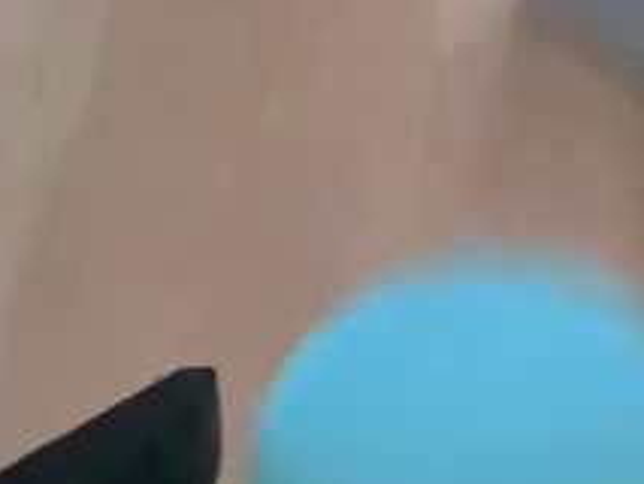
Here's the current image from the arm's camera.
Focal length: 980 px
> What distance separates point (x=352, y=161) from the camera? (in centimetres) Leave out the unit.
24.0
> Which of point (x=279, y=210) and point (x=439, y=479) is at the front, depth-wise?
point (x=439, y=479)
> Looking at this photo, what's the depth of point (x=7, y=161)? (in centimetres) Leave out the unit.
25.9
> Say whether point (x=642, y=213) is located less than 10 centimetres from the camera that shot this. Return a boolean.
false
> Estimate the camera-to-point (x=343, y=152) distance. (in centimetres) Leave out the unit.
24.3
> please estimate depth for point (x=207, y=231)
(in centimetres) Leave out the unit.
23.6
